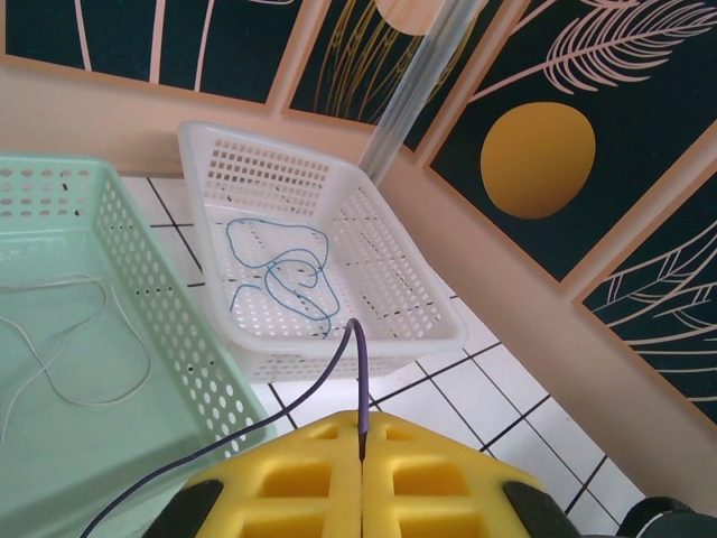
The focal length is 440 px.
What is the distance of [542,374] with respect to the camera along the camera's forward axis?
69.6 centimetres

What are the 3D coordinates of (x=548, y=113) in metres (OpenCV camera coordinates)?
(0.287, -0.236, 0.657)

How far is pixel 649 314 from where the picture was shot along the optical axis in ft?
1.940

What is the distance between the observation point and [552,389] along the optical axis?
0.687 m

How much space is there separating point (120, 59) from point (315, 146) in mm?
341

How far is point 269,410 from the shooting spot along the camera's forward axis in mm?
405

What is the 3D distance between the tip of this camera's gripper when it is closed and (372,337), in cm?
44.6

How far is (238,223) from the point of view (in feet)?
1.928

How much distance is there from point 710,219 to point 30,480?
28.34 inches

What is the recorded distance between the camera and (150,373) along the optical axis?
1.230ft

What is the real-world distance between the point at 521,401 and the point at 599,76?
1.499 feet

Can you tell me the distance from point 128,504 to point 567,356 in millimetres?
604

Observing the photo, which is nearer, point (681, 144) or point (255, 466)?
point (255, 466)

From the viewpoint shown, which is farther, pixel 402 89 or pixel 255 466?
pixel 402 89

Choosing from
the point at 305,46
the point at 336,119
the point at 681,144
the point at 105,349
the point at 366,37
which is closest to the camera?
the point at 105,349

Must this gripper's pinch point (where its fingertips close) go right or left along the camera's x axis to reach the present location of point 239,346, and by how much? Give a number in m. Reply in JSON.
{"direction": "left", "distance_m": 0.089}

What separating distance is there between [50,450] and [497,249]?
25.17 inches

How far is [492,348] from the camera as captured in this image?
0.658 metres

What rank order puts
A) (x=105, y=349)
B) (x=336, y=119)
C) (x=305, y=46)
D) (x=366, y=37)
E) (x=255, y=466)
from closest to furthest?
1. (x=255, y=466)
2. (x=105, y=349)
3. (x=305, y=46)
4. (x=366, y=37)
5. (x=336, y=119)

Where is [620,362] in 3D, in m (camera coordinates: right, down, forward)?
(0.373, 0.129, 0.621)

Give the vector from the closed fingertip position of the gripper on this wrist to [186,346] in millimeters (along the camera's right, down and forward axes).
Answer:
(-139, 27, 264)

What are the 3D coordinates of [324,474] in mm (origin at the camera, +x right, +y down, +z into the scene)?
(-5, 32, 70)

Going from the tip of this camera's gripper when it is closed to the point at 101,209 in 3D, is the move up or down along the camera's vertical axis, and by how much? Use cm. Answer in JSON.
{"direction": "up", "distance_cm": 9.7}

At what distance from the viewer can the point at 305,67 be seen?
25.64 inches

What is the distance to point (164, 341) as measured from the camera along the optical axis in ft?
1.251

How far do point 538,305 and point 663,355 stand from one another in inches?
6.92
